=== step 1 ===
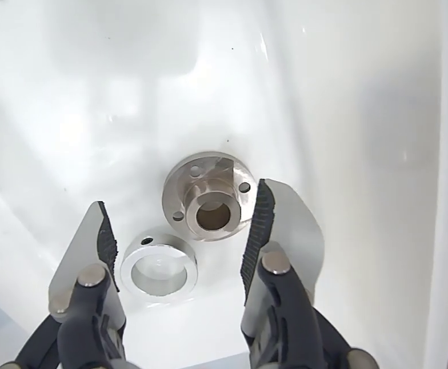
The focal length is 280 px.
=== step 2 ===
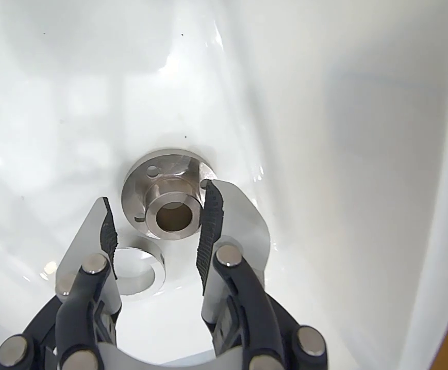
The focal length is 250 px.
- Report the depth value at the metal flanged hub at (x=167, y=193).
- I'd say 11.9 cm.
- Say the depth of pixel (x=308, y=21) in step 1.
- That's 13.5 cm.
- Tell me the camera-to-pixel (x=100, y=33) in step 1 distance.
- It's roughly 12.5 cm from the lens.
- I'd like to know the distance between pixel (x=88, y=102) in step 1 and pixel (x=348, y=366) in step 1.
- Just about 15.1 cm.
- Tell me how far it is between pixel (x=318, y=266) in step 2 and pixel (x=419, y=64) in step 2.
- The distance is about 14.3 cm.
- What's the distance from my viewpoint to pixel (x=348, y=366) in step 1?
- Pixel (x=348, y=366) in step 1 sits about 6.6 cm away.
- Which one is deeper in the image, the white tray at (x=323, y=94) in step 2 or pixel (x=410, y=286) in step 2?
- Looks like pixel (x=410, y=286) in step 2.
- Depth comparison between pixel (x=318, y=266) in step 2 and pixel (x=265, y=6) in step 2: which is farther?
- Pixel (x=318, y=266) in step 2 is more distant.
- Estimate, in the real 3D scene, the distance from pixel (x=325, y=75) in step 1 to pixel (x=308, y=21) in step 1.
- My estimate is 2.7 cm.
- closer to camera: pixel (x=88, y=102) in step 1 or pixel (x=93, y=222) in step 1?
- That would be pixel (x=93, y=222) in step 1.
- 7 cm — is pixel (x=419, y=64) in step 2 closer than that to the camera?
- no
